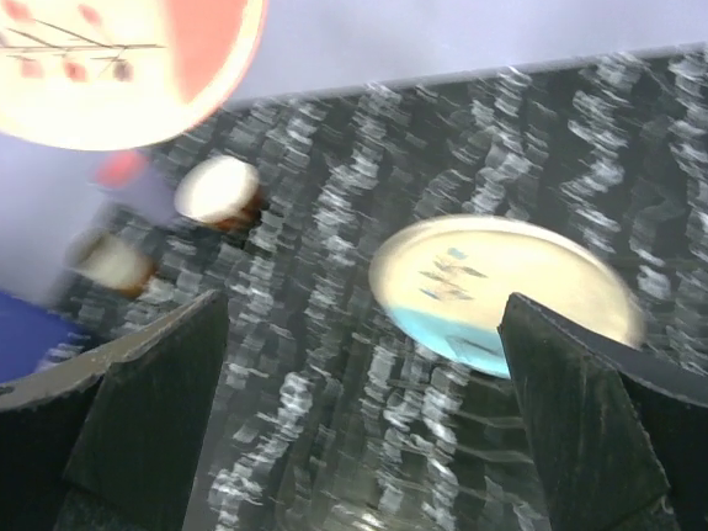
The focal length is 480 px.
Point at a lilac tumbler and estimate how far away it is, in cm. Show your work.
Position in the image: (127, 176)
Endpoints: (108, 157), (171, 221)
Span in pixels = √((171 - 108)² + (221 - 157)²) = 90 px
Real span ≈ 13.9 cm
Distance from the camera = focal length · real span / span in pixels = 480 · 13.9 / 90 = 74.1 cm
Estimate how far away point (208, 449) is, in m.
0.55
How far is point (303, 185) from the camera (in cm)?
75.3
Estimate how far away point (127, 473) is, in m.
0.09
